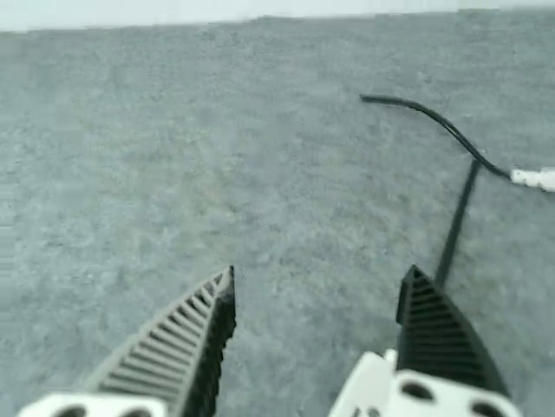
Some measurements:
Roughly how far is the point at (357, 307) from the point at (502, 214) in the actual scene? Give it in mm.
107 mm
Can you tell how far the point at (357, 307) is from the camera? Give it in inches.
8 in
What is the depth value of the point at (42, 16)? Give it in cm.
43 cm
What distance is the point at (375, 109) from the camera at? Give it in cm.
30 cm
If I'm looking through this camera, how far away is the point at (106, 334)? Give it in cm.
22 cm
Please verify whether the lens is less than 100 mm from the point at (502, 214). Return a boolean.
False
